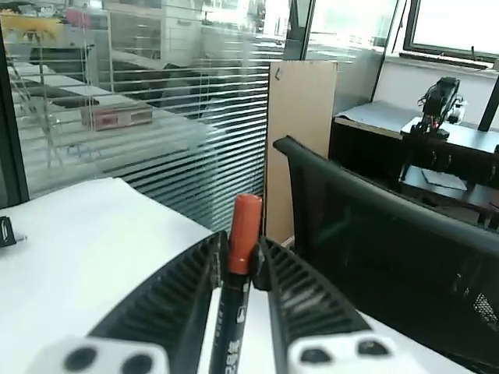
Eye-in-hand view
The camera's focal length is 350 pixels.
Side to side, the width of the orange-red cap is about 0.010m.
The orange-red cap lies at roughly 0.131m from the camera.
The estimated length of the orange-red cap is 0.031m.
